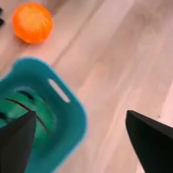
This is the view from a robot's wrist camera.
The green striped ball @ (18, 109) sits 0.07 m from the gripper's fingertips.
